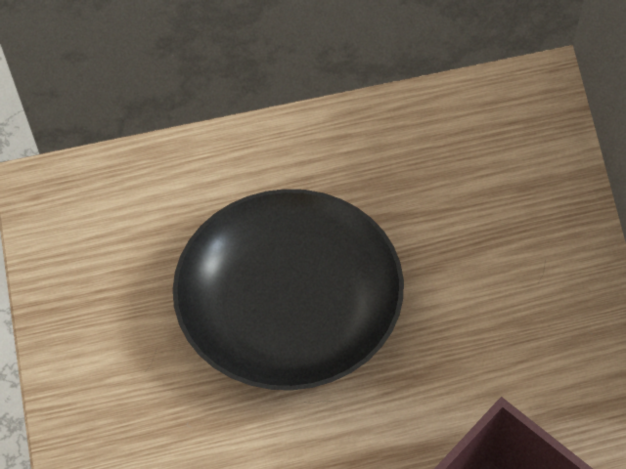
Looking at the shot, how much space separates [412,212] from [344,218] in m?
0.05

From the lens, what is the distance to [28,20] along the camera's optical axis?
3.810 feet

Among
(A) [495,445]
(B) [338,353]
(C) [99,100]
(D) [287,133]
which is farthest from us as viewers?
(C) [99,100]

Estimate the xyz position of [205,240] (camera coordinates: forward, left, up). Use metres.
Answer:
(0.795, 0.068, -0.004)

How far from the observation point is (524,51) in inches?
54.50

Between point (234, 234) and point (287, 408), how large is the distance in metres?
0.12

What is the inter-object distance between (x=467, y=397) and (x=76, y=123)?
0.68 metres

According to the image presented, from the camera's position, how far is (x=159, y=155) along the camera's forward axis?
855 mm

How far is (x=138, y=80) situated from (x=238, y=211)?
0.50m

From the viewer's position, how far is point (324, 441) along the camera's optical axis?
74.2cm

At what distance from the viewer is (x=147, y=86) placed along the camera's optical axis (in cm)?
128.1

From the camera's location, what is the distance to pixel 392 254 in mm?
780

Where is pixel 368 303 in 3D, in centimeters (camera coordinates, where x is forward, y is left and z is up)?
(78.1, -3.5, -4.3)

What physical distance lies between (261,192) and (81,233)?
12.4 cm

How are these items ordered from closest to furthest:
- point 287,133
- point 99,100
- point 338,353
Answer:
point 338,353, point 287,133, point 99,100

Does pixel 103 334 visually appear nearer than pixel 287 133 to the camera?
Yes

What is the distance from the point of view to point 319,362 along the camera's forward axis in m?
0.76

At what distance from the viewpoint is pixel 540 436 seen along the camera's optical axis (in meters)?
0.66

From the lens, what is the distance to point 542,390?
2.483 ft

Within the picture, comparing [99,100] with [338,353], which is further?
[99,100]

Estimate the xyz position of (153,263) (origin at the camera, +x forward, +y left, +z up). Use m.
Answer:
(0.810, 0.104, -0.019)

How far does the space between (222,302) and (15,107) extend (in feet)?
3.63

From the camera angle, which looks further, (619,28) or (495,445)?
(619,28)
